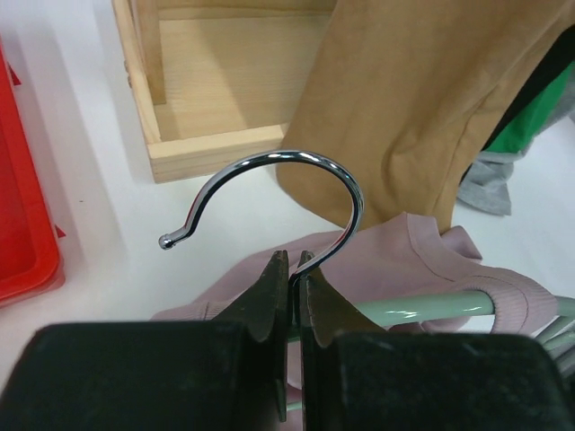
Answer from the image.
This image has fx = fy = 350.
**Let me know the depth of the point at (57, 111).
(A) 554 millimeters
(B) 364 millimeters**
(B) 364 millimeters

**Need to know how much deeper the point at (57, 88) is than the point at (19, 219).
(A) 95 millimeters
(B) 62 millimeters**
(B) 62 millimeters

**Give an estimate of the distance between the point at (57, 111) and the point at (19, 219).
(A) 124 millimeters
(B) 69 millimeters**
(A) 124 millimeters

